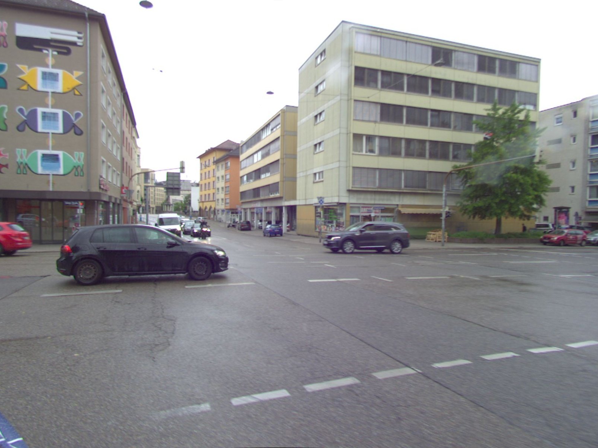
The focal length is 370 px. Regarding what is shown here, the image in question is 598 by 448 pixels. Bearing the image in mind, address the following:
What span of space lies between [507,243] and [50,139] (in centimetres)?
3748

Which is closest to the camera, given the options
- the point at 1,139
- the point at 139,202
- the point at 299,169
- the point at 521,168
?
the point at 1,139

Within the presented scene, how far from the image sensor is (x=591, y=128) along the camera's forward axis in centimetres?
4194

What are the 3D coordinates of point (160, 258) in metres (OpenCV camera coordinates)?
(-3.43, 0.84, 9.07)

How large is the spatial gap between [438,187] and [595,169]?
1890 cm

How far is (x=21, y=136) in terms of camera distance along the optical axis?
80.8 feet

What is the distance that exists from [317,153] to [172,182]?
3095 cm

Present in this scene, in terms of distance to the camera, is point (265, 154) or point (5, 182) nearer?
point (5, 182)

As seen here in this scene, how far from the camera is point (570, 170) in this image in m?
44.5

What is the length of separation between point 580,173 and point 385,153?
24179mm

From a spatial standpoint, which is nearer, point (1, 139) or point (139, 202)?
point (1, 139)

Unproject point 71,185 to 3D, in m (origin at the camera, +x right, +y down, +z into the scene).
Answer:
(-16.19, -2.68, 25.76)

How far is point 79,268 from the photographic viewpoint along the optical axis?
840 centimetres

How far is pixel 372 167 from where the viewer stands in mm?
34885

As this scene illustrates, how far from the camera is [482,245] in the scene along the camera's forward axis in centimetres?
3296

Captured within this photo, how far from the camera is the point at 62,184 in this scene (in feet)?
83.8

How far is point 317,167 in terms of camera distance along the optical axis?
38872mm

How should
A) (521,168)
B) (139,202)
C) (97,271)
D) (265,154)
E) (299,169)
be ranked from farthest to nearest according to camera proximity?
(139,202)
(265,154)
(299,169)
(521,168)
(97,271)

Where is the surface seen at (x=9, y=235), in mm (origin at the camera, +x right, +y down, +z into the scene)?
(-11879, 449, 14748)

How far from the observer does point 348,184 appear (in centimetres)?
3416

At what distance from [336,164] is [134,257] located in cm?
2760

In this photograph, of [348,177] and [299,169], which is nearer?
[348,177]

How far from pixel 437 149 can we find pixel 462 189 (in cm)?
467
